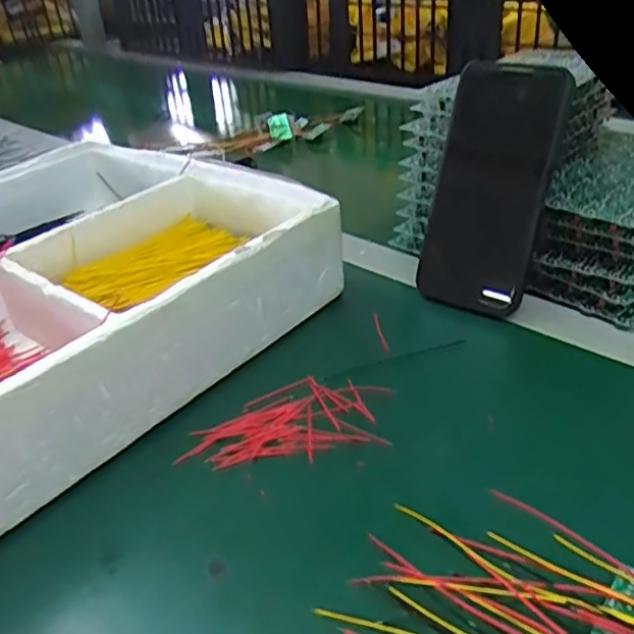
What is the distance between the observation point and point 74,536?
35.2 cm

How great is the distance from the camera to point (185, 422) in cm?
40.7

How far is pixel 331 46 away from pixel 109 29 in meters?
0.510

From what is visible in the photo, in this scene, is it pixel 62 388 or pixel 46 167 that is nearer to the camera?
pixel 62 388

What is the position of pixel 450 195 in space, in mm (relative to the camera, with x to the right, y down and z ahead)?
(97, -89, 489)

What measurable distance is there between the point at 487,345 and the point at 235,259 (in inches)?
6.99

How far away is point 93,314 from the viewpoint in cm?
39.0

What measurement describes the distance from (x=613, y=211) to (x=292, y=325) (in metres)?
0.226

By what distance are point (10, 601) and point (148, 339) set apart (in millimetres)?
145

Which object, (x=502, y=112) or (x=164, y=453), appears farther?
(x=502, y=112)

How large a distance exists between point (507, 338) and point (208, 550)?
245mm

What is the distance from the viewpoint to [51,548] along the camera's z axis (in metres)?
0.346

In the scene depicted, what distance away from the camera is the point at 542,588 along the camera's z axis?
0.920 ft

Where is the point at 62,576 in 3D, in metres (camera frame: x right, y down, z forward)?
(-0.127, 0.130, 0.336)

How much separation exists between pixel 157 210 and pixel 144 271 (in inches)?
3.40

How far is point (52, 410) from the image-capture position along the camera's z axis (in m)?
0.339

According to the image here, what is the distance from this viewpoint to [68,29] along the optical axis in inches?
61.59

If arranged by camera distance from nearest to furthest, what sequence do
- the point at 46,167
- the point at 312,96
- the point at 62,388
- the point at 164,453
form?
the point at 62,388 → the point at 164,453 → the point at 46,167 → the point at 312,96

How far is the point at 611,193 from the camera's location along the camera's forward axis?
459 millimetres

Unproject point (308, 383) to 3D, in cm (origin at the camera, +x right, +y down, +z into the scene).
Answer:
(-0.5, 4.2, 42.5)

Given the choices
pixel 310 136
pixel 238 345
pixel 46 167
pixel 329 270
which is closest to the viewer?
pixel 238 345

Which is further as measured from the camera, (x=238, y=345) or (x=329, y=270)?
(x=329, y=270)

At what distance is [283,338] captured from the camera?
1.565ft
